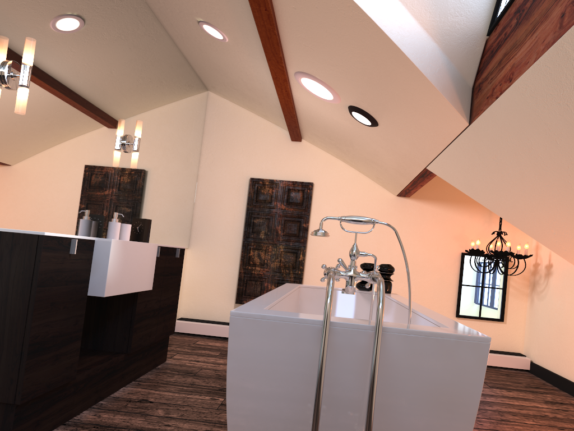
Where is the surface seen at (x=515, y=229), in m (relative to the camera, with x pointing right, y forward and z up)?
(2.23, 4.85, 0.05)

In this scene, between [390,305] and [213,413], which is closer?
[213,413]

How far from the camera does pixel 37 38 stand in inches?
91.0

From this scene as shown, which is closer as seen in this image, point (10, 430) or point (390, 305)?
point (10, 430)

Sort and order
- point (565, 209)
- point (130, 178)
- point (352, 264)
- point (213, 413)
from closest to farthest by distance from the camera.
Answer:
point (352, 264)
point (565, 209)
point (213, 413)
point (130, 178)

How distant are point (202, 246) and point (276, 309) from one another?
3.13 metres

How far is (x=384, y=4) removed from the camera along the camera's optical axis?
2.12 m

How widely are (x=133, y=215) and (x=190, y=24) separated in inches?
55.3

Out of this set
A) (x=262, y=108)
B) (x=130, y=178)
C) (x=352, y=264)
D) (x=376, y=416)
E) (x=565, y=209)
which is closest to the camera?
(x=376, y=416)

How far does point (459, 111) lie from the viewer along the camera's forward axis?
237 centimetres

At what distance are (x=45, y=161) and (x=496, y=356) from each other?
4056mm

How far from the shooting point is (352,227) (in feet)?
16.4

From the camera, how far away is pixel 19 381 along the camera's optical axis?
1.86 m

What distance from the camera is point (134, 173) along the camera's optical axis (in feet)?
11.6

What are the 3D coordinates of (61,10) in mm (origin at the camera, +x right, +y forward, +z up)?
(-1130, 2487, 1122)

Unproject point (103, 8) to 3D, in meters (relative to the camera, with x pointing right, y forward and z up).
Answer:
(-1.07, 2.90, 1.32)

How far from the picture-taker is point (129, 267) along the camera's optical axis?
99.0 inches

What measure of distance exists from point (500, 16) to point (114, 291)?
2105 mm

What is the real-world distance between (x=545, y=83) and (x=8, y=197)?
2195mm

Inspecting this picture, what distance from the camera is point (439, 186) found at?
4.94 meters

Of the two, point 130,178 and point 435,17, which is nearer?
point 435,17

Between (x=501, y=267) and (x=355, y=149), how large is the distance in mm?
1653

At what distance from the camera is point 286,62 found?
317 cm
